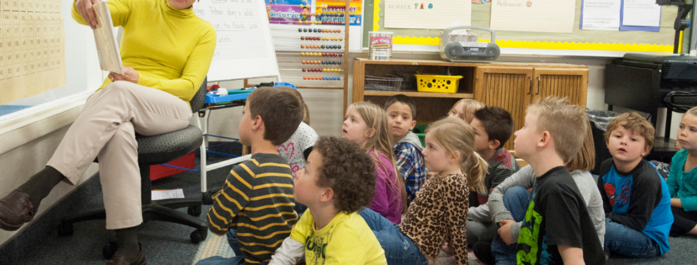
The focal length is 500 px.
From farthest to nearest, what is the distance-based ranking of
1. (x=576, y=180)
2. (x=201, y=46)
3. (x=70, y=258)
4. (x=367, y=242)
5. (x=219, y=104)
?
(x=219, y=104) > (x=201, y=46) > (x=70, y=258) > (x=576, y=180) > (x=367, y=242)

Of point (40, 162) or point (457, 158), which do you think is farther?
point (40, 162)

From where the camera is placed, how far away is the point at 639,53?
3.29 metres

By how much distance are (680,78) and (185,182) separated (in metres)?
2.90

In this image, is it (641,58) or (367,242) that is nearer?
(367,242)

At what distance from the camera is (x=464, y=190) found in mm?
1447

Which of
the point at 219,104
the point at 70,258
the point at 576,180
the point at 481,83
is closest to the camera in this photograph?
the point at 576,180

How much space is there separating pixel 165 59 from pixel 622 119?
1726 millimetres

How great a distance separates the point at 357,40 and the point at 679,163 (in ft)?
6.64

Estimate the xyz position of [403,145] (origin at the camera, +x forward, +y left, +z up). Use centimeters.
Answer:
(195, -21, -5)

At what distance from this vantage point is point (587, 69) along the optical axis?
318 centimetres

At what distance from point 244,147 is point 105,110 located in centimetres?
141

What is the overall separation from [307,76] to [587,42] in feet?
6.47

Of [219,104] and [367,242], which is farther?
[219,104]

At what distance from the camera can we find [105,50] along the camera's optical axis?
60.6 inches

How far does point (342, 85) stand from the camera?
3518 millimetres

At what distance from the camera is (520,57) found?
3551 millimetres

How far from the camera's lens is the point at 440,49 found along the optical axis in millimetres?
3371

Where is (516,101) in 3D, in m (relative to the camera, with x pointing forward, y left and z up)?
(3.17, -1.06, 0.20)

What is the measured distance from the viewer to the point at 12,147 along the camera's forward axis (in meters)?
1.54

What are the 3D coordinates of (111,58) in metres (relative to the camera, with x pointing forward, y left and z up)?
(1.54, 0.72, 0.23)

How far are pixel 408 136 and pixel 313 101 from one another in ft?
5.39

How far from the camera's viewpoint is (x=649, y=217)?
1719 mm
